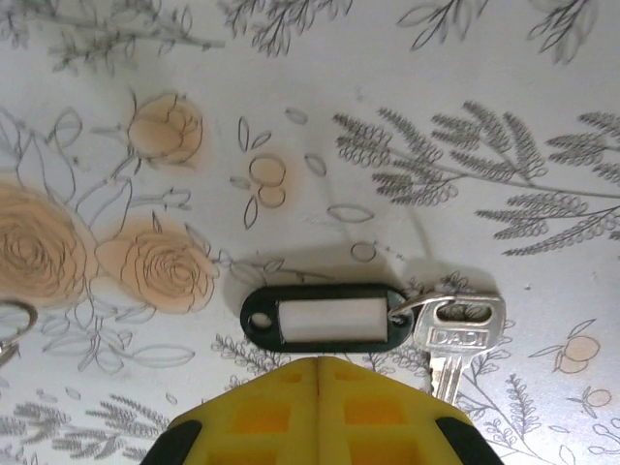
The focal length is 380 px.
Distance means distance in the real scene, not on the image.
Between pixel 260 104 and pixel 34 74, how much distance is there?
5.4 cm

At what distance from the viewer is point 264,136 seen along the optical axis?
89 millimetres

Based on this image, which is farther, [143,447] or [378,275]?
[143,447]

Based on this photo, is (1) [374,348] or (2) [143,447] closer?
(1) [374,348]

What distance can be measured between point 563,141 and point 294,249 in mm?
69

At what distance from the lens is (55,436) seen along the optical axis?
0.14 m

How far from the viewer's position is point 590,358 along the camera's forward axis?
10.7 centimetres

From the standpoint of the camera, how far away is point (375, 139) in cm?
8.8

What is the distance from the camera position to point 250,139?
0.09m

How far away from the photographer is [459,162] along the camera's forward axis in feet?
0.29

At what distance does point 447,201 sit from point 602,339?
0.06 meters

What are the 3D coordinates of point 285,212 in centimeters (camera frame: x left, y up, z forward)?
(0.7, 0.5, 9.7)

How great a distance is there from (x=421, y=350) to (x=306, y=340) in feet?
0.11

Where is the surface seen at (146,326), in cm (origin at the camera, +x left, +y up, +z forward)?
(5.0, -2.9, 11.4)

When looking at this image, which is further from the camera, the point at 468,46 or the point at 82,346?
the point at 82,346

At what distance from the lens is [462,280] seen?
10.0 centimetres

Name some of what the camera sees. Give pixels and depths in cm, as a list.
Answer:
- key (457, 325): 10.4 cm
- black tag (325, 318): 10.7 cm

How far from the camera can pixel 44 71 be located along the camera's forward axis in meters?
0.09
